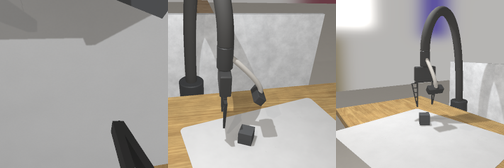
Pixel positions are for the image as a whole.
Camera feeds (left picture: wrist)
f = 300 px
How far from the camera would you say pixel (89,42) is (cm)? That's 14.8 centimeters.
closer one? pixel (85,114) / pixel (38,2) That's pixel (38,2).
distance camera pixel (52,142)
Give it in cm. About 19.3 centimeters.
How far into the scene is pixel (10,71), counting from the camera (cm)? 15.4 centimeters.
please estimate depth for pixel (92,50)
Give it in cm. The camera is 15.1 centimeters from pixel (92,50).
